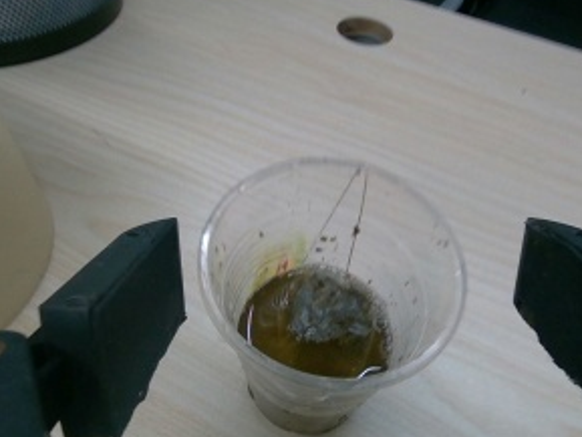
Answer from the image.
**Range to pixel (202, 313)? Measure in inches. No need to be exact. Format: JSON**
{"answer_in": 8}

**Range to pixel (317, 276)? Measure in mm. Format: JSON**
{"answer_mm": 164}

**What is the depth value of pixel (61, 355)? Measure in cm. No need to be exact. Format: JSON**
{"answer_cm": 7}

